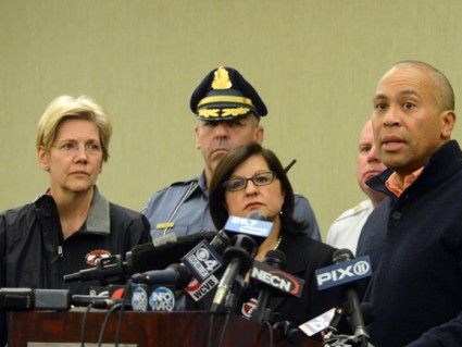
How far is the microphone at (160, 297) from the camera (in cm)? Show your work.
Opposite edges: (148, 299), (175, 299)
Actual span parallel to the image plane ≈ 5.8 cm
Apparent span = 175 - 148 = 27 px
Focal length ≈ 2580 px
Distance from the camera = focal length × actual span / apparent span = 2580 × 5.8 / 27 = 554.2 cm
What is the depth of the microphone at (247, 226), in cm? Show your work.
Opposite edges: (225, 221), (271, 231)
Actual span parallel to the image plane ≈ 9.2 cm
Apparent span = √((271 - 225)² + (231 - 221)²) = 47 px
Distance from the camera = focal length × actual span / apparent span = 2580 × 9.2 / 47 = 505.0 cm
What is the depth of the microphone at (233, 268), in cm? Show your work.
Opposite edges: (245, 234), (222, 312)
Actual span parallel to the image plane ≈ 15.4 cm
Apparent span = √((245 - 222)² + (312 - 234)²) = 81 px
Distance from the camera = focal length × actual span / apparent span = 2580 × 15.4 / 81 = 490.5 cm
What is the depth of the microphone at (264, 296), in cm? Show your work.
Opposite edges: (277, 249), (256, 318)
Actual span parallel to the image plane ≈ 14.2 cm
Apparent span = √((277 - 256)² + (318 - 249)²) = 72 px
Distance from the camera = focal length × actual span / apparent span = 2580 × 14.2 / 72 = 508.8 cm
